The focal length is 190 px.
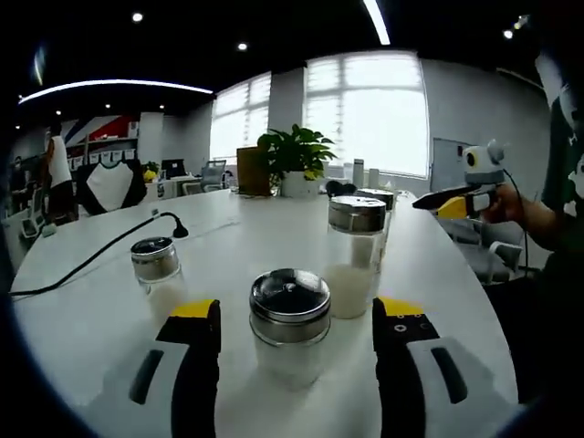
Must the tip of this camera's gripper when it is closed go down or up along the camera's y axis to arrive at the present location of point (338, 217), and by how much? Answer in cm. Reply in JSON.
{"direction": "up", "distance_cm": 5.0}

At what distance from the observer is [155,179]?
2.057 metres

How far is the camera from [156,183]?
6.636 ft

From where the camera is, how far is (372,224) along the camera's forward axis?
0.489ft

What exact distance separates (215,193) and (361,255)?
3.257 ft

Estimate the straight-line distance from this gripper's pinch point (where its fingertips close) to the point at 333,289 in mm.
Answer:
61

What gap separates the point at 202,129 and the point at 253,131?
1.679 m

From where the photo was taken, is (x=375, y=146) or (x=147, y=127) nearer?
(x=375, y=146)

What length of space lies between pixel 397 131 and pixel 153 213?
8.030 feet

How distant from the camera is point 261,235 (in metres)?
0.405

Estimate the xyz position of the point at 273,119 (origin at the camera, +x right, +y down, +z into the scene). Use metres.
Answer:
(-0.393, -1.512, 2.696)

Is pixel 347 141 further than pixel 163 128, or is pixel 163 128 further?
pixel 163 128

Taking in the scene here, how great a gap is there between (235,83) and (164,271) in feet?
13.084

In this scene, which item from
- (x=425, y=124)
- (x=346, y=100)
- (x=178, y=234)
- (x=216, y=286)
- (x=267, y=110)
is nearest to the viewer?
(x=216, y=286)

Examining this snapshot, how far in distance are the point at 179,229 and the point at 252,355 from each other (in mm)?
330

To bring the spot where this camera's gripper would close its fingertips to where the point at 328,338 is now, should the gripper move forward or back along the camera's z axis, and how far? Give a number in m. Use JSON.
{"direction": "forward", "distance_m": 0.026}

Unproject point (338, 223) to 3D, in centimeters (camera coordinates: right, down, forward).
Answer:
(3.3, 0.5, 15.7)

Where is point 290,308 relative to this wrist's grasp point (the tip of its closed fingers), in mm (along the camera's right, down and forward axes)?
(-1, -9, -44)

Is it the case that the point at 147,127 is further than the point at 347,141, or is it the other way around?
the point at 147,127

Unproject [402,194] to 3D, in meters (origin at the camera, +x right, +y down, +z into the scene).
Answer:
(0.788, -0.170, 1.292)

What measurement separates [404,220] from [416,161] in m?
1.839

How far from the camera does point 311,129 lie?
2474 mm

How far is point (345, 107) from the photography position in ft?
7.136

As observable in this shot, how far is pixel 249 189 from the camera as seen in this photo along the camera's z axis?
0.938m

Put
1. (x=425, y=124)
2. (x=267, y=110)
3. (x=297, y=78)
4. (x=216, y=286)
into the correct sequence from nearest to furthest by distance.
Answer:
(x=216, y=286), (x=425, y=124), (x=297, y=78), (x=267, y=110)

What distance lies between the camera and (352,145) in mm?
2255

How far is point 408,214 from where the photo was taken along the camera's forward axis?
0.674 metres
